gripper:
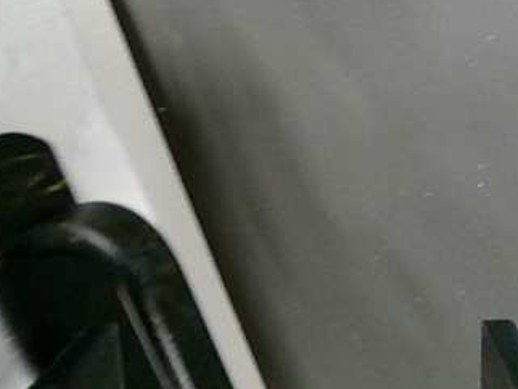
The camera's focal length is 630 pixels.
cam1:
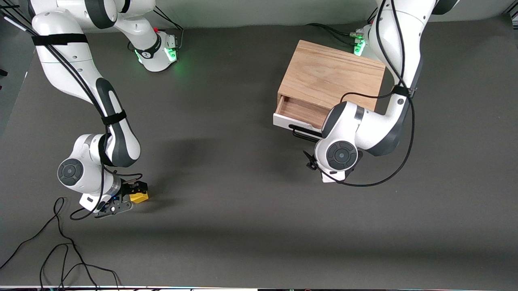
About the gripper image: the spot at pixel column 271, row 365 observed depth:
36cm
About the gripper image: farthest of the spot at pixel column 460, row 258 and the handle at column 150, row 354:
the spot at pixel column 460, row 258
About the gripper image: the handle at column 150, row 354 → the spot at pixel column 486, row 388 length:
8cm
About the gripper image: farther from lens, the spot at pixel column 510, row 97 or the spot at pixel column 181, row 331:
the spot at pixel column 510, row 97
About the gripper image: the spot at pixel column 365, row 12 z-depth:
26cm
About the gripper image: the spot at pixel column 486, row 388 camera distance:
14cm
